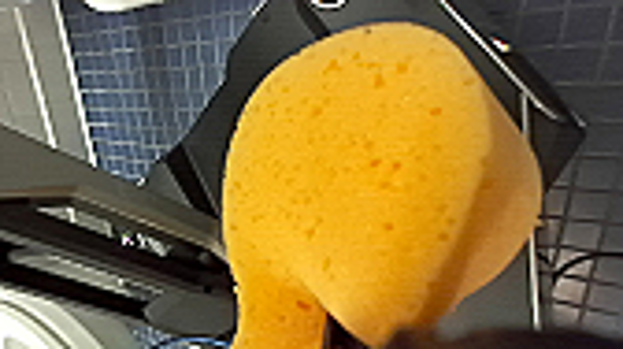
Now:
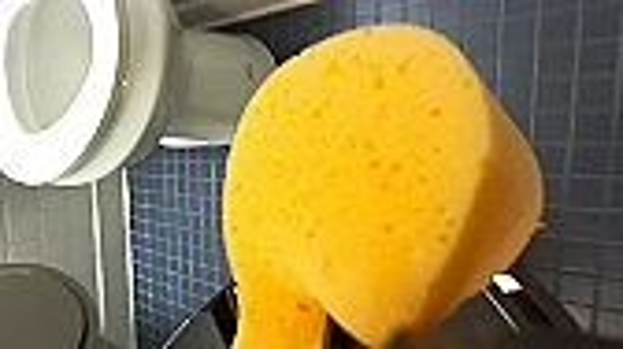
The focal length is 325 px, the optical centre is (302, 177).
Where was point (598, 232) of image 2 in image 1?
[606, 32]
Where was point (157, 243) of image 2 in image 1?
[117, 131]
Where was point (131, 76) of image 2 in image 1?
out of view
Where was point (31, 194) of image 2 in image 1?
out of view
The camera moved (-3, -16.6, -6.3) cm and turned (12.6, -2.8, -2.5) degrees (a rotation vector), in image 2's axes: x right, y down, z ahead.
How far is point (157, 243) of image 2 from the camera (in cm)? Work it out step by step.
Match in image 1: (117, 131)
Lens distortion: small
Without the rotation = (117, 131) rotated by (-12.6, 2.8, 2.5) degrees = (140, 196)
Shift in y = 196 − 243 = -47 px
Pixels from centre = 196 − 177 = 19 px
Depth = (focal length × move down − pixels from centre × move ahead) / shift = (325 × (-16.6) − 19 × (-6.3)) / (-47) = (-5395 − (-119.7)) / (-47) = -5275.3 / (-47) = 112.2 cm
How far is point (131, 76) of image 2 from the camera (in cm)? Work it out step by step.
Match in image 1: out of view, so can't triangulate
Depth by eye ≈ 40.9 cm
